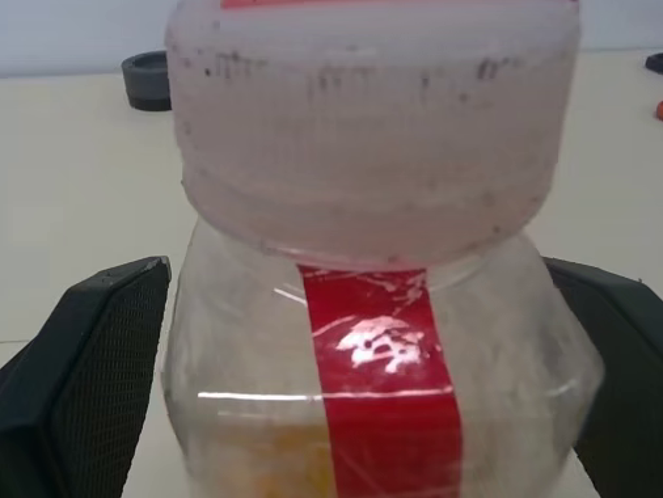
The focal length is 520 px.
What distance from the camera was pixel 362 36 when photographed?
6.5cm

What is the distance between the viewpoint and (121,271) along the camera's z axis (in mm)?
85

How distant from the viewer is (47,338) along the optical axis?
0.065 m

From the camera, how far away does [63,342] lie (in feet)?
0.210

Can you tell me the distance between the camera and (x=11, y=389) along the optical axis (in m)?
0.058

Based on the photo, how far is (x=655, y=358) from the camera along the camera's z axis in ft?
0.216

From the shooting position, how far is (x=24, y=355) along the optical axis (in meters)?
0.062

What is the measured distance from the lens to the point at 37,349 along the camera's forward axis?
0.063 m

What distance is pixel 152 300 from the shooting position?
89 millimetres
